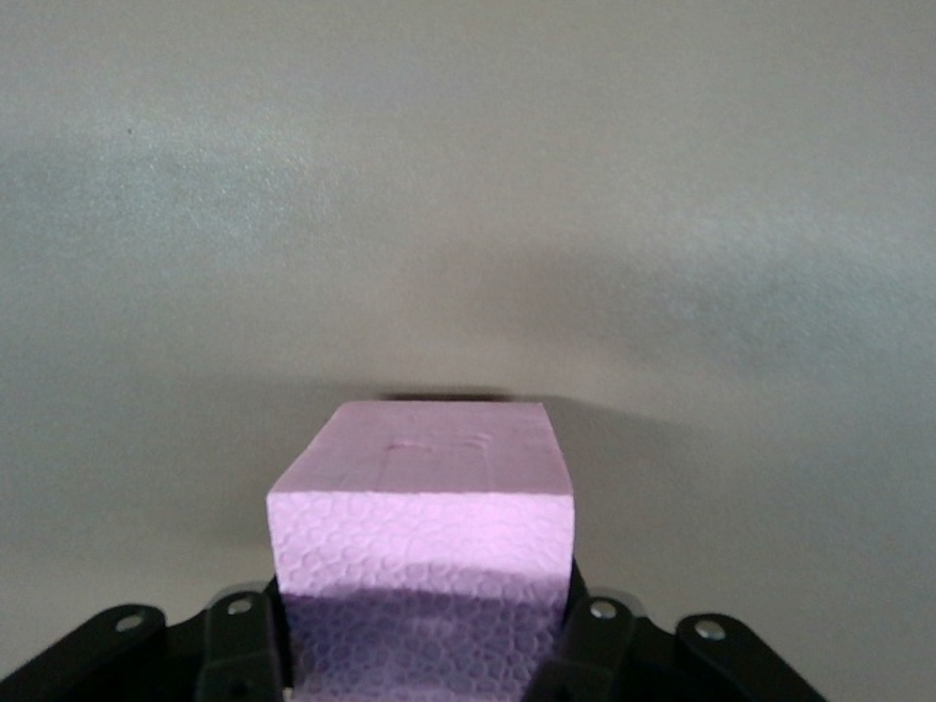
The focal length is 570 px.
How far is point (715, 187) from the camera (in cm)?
17.2
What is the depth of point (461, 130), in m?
0.171
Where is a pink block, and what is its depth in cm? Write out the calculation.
Location: (424, 518)
Opposite edges: (273, 549), (570, 553)
Size in the image = √((570 − 273)² + (553 − 549)²) = 297 px
True size ≈ 5.9 cm
Distance from the camera = focal length × true size ÷ size in the image = 570 × 5.9 ÷ 297 = 11.3 cm
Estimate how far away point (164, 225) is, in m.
0.178
